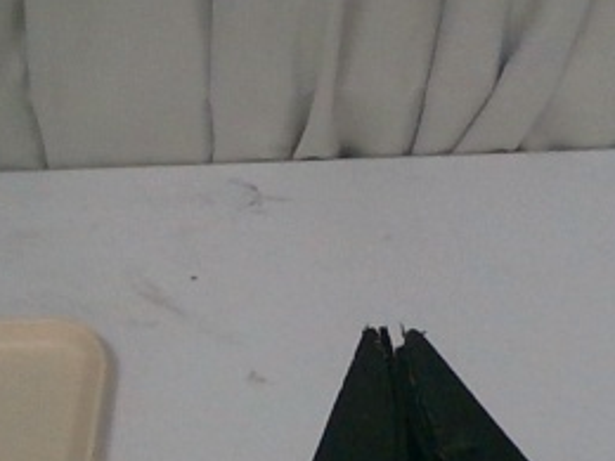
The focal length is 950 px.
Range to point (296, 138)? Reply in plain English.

Point (296, 138) has a depth from the camera of 56.2 cm.

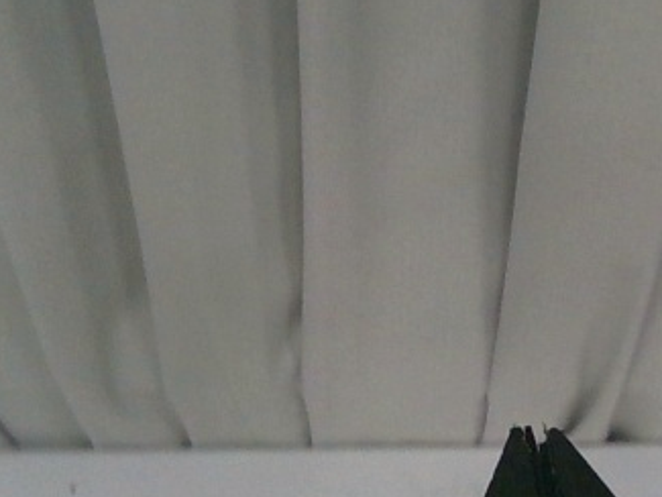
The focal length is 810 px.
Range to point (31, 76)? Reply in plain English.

Point (31, 76) has a depth from the camera of 34.5 cm.

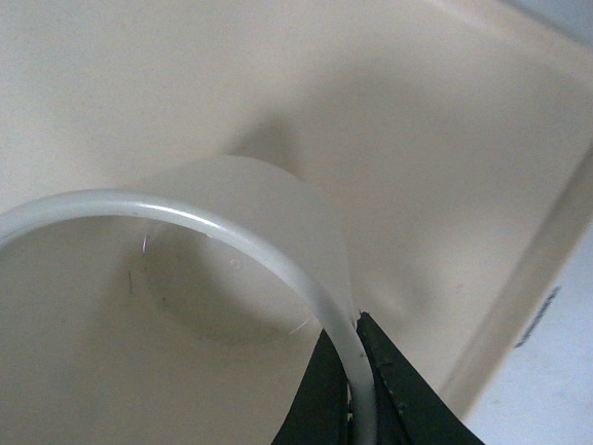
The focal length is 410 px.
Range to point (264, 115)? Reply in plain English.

Point (264, 115) has a depth from the camera of 18.7 cm.

